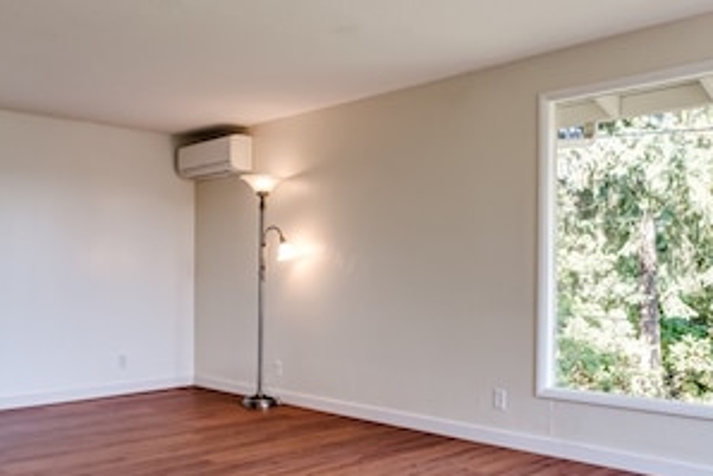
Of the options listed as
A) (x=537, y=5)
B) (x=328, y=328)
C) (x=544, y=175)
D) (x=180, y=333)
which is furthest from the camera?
(x=180, y=333)

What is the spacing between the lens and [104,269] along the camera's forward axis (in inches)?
230

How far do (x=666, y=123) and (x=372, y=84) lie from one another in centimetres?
187

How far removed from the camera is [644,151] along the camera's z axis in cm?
415

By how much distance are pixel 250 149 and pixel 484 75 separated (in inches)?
87.4

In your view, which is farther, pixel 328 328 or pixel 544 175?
pixel 328 328

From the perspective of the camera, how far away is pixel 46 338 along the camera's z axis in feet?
17.8

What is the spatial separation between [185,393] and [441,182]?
3.01 metres

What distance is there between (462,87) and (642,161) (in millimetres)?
1206

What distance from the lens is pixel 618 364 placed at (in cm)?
409

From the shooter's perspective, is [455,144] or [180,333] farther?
[180,333]

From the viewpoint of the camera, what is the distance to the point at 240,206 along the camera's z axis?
613 centimetres

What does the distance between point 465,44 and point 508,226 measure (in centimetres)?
111

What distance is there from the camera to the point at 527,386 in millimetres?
4237

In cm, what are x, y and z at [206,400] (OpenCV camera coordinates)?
(-127, 138, 570)

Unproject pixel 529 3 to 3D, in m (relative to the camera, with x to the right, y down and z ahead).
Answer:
(0.82, -1.12, 3.49)

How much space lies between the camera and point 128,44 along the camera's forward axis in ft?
12.7

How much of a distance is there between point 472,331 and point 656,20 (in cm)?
203

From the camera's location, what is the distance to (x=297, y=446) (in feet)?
14.0

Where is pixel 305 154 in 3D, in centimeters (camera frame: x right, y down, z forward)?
(-43, -66, 563)

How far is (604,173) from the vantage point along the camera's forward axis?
168 inches

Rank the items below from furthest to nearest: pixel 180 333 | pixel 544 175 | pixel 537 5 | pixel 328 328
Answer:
1. pixel 180 333
2. pixel 328 328
3. pixel 544 175
4. pixel 537 5

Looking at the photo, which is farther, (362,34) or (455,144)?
(455,144)
